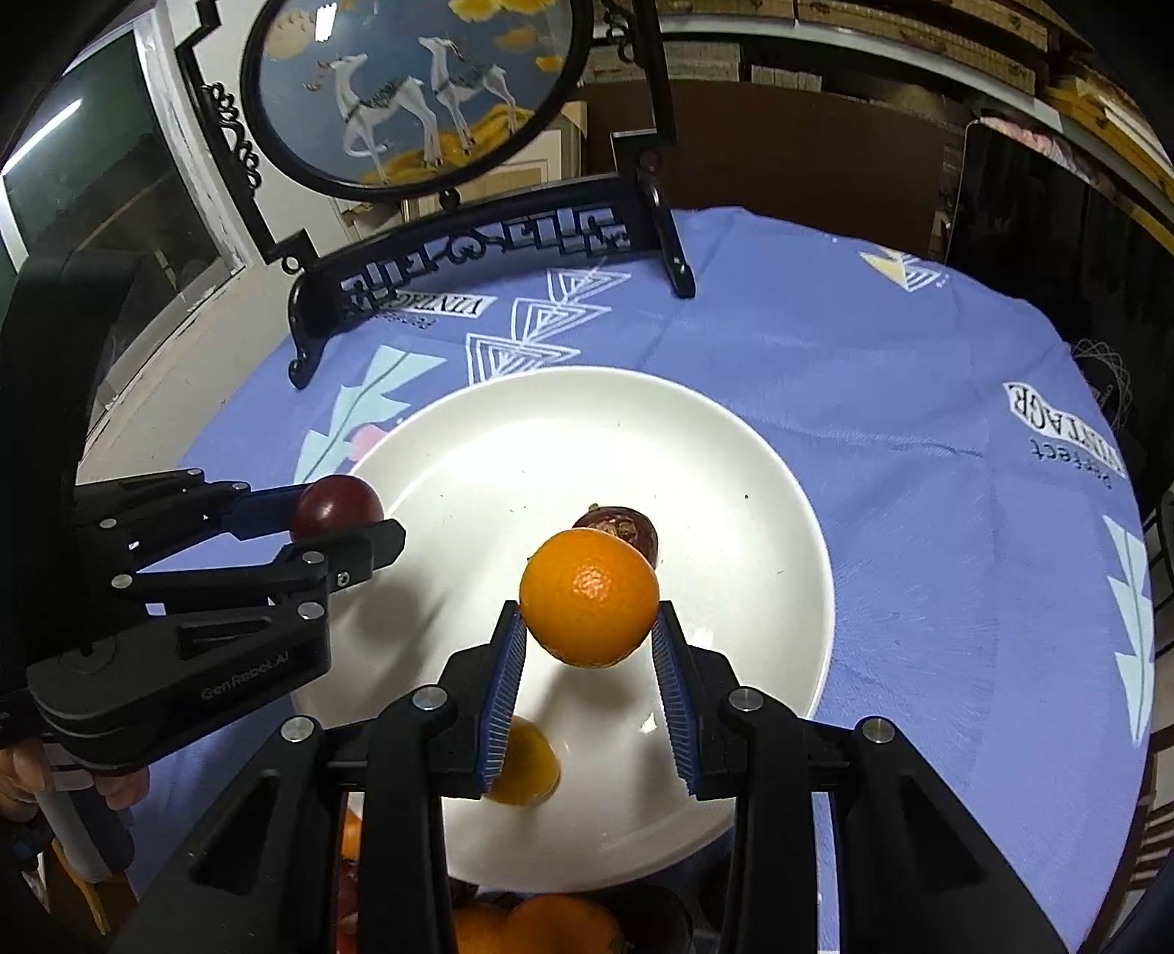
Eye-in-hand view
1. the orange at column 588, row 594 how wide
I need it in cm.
3.4 cm
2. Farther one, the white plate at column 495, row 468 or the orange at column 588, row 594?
the white plate
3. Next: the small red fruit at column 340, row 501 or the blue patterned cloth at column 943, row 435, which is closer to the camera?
the small red fruit
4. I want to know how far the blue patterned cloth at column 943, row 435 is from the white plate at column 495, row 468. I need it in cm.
27.8 cm
